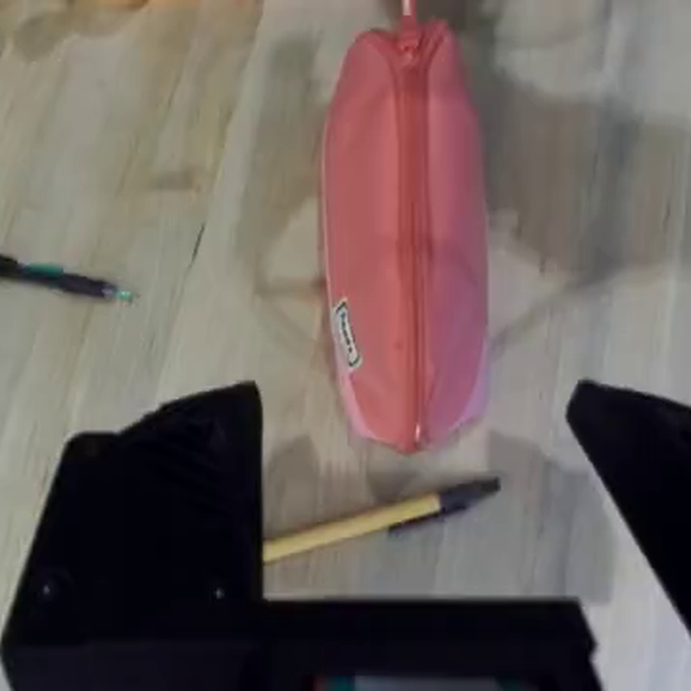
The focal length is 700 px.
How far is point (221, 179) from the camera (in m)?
0.463
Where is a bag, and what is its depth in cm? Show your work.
Pixel: (405, 221)
Edges: (323, 227), (486, 227)
Span in pixels = 486 − 323 = 163 px
Physical span ≈ 8.5 cm
Distance = focal length × physical span / span in pixels = 700 × 8.5 / 163 = 36.5 cm
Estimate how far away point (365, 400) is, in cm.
34.0
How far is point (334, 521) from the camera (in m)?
0.387
